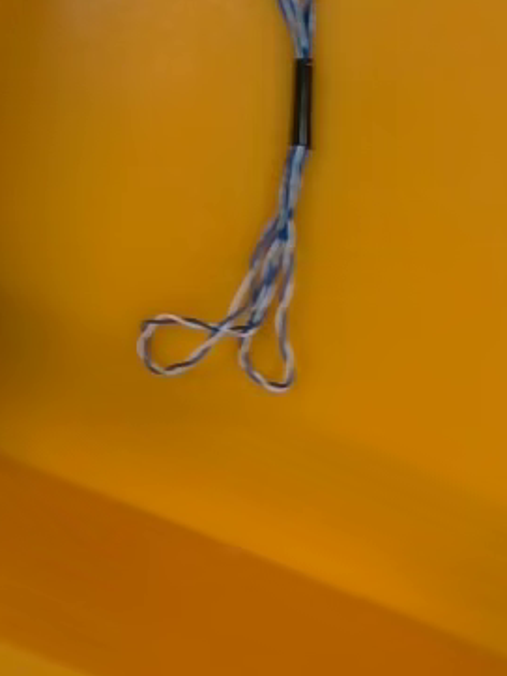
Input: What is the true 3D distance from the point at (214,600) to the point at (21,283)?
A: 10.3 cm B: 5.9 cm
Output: A
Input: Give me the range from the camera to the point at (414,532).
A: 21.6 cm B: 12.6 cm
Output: A
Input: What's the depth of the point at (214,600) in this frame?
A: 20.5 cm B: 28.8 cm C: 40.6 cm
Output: A
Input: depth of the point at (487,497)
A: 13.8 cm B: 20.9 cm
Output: B
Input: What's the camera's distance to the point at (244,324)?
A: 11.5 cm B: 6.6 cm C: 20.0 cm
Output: C
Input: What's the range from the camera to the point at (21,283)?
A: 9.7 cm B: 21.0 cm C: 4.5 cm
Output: B
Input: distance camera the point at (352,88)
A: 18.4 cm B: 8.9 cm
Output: A
